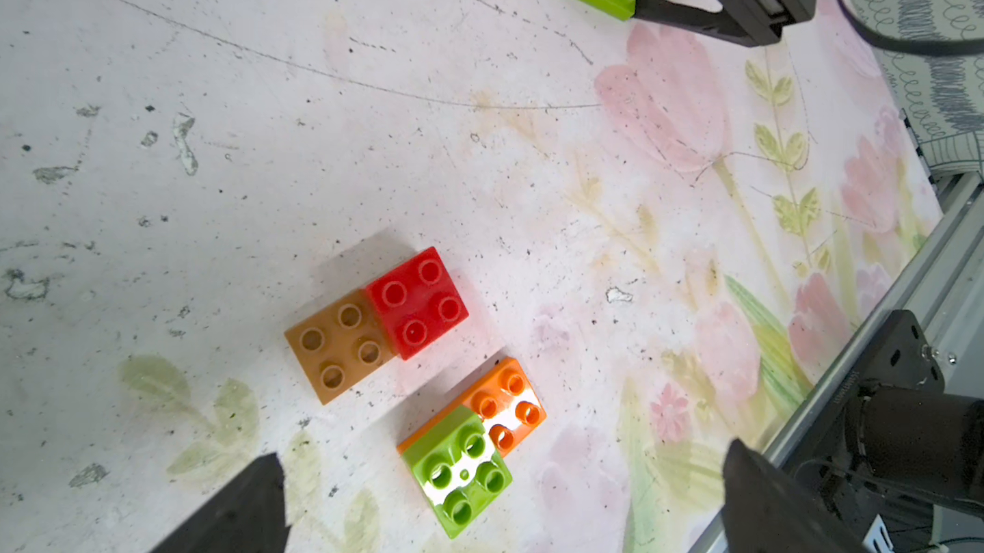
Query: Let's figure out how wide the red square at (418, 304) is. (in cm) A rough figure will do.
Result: Close to 3 centimetres.
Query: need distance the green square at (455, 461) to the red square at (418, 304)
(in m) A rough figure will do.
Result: Just about 0.06 metres.
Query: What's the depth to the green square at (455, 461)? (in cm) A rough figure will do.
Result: Maybe 18 centimetres.
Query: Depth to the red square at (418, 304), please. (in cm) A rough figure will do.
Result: Around 19 centimetres.
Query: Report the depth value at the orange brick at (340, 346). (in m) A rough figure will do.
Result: The depth is 0.19 metres.
